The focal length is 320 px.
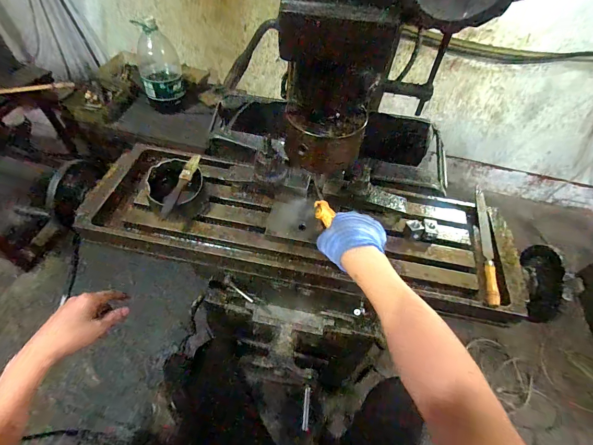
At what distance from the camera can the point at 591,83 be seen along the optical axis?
54.67 inches

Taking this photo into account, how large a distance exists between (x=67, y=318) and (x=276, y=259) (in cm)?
30.8

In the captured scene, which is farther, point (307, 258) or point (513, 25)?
point (513, 25)

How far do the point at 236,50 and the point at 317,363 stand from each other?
1607mm

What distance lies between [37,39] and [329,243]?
2182 millimetres

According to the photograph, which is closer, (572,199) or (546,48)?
(546,48)

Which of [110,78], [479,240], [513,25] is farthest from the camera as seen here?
[110,78]

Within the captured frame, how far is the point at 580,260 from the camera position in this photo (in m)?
1.949

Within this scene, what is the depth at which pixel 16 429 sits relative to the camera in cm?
33.8

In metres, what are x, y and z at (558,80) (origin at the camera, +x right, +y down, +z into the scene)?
(1.189, -0.642, 1.430)

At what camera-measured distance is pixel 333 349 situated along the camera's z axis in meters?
0.652

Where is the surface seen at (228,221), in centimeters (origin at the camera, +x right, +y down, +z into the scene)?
(-13.2, -0.3, 61.4)

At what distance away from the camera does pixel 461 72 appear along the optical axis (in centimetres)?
150.4

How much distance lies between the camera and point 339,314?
66.3cm

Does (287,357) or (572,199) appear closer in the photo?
(287,357)

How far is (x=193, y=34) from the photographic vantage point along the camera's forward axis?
169.2 centimetres

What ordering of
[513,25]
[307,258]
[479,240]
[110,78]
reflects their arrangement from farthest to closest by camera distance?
[110,78]
[513,25]
[479,240]
[307,258]

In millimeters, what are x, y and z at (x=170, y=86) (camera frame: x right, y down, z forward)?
(-580, -623, 1453)

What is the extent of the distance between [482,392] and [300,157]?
17.41 inches

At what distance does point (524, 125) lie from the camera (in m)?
1.603

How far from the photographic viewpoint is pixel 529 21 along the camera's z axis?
4.256 feet

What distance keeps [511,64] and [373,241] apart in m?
1.523

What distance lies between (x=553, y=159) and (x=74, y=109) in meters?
2.397
